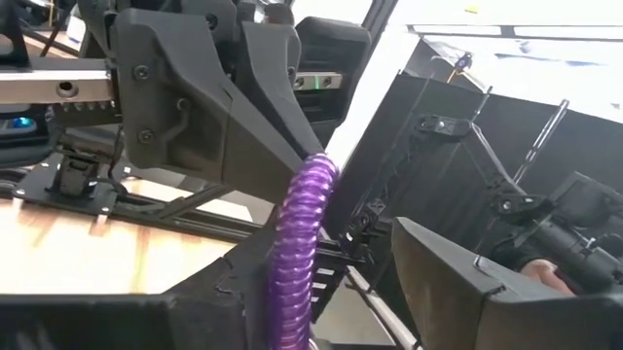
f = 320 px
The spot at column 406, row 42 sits 345cm from the camera.
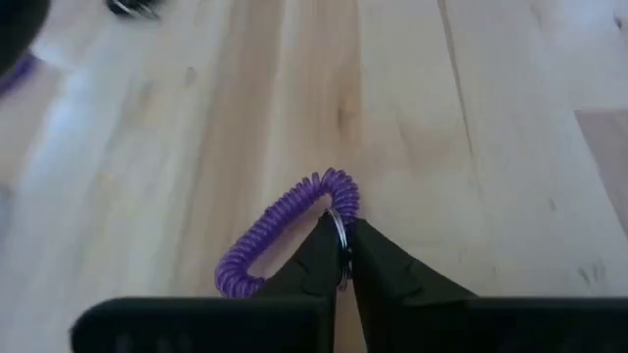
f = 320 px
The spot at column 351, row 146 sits 14cm from the camera.
